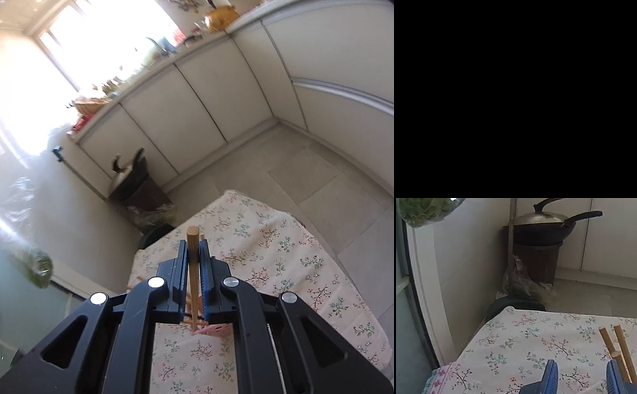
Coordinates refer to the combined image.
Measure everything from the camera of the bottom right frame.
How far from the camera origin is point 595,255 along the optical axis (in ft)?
3.794

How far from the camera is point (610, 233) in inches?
42.14

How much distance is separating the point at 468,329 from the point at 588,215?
0.614m

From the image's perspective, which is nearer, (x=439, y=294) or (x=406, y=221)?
(x=406, y=221)

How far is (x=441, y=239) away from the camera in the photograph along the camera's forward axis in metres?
0.595

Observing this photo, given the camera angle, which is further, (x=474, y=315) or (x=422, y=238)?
(x=474, y=315)

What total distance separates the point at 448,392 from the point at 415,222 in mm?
288

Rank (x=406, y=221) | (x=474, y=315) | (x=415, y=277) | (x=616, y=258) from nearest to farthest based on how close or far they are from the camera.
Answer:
(x=406, y=221), (x=415, y=277), (x=474, y=315), (x=616, y=258)

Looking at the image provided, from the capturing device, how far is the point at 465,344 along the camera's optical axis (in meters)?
0.847

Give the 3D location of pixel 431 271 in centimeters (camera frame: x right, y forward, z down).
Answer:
(-17.1, 41.8, -4.9)

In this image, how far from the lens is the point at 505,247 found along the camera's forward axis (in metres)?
1.118

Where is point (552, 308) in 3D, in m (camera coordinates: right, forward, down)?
(0.167, 1.042, 0.060)

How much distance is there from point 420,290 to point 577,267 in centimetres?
100.1

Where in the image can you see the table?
(497, 365)

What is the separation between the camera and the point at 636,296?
1144 millimetres

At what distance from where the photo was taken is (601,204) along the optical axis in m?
1.009

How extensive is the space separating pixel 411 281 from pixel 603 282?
1106 mm

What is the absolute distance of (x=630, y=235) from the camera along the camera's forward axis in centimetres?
103.6
